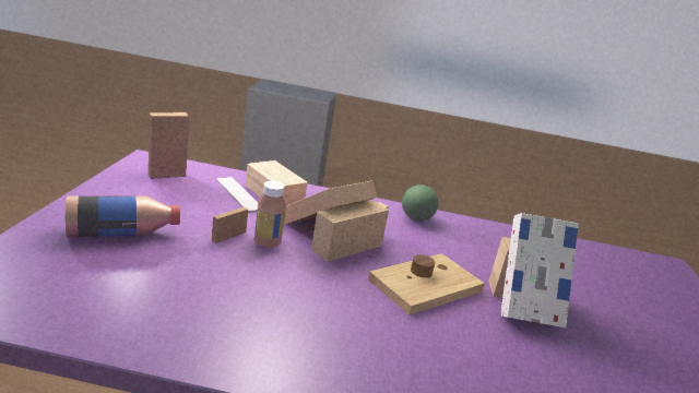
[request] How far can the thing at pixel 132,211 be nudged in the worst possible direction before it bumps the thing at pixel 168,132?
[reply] 0.17 m.
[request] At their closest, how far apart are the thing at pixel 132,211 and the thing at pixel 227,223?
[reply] 0.05 m.
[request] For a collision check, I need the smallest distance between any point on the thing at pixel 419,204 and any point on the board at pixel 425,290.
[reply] 0.12 m.
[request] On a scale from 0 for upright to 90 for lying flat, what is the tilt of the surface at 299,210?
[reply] 0 degrees.
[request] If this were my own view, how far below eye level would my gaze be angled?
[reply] 23 degrees.
